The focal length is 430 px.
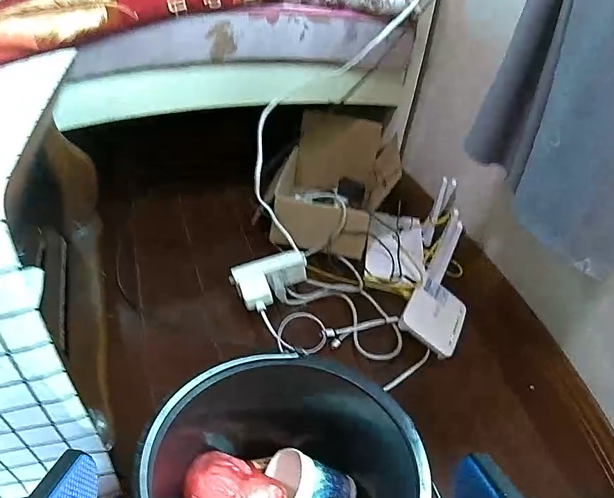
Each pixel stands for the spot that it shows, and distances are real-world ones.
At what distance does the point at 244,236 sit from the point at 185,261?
14.7 centimetres

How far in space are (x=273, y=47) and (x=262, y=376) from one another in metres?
0.660

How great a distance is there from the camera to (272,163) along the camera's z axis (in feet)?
3.644

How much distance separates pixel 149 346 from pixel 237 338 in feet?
0.490

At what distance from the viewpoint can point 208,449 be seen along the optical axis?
399mm

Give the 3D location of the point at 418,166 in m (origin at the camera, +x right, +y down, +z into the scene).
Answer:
(0.278, -0.214, 1.036)

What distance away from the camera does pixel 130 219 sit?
3.042 ft

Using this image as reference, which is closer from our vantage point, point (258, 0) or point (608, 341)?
point (608, 341)

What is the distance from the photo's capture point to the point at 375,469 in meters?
0.385

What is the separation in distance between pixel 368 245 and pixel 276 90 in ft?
1.245

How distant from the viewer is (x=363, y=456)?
0.398m

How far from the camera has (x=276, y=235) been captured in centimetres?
86.1

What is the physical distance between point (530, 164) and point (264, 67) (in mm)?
541

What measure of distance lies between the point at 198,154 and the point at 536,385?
40.92 inches

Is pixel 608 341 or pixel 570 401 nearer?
pixel 608 341

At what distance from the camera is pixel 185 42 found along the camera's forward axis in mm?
710

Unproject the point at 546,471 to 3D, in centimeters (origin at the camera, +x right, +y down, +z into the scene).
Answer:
(41.0, 34.3, 55.5)

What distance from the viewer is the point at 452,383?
67.8 cm

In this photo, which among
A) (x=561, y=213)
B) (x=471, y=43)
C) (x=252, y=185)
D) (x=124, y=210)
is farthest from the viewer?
(x=252, y=185)

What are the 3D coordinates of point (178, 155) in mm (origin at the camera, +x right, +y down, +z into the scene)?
(-364, -281, 1180)

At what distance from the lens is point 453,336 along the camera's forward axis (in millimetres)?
732

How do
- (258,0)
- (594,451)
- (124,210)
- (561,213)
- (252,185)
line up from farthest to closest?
(252,185) > (124,210) > (258,0) > (594,451) > (561,213)

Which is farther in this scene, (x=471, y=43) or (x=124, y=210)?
(x=124, y=210)
